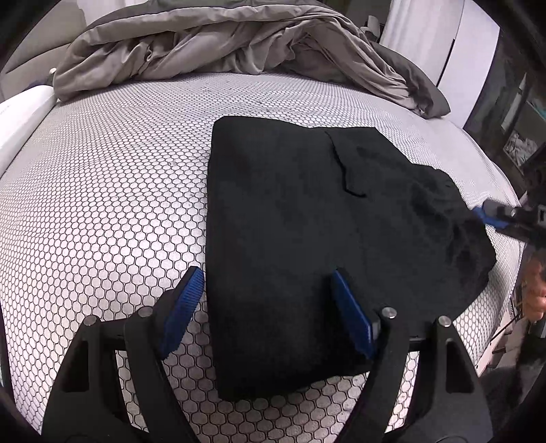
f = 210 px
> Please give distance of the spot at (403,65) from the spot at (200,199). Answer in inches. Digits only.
40.0
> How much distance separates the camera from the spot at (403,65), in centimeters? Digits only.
59.3
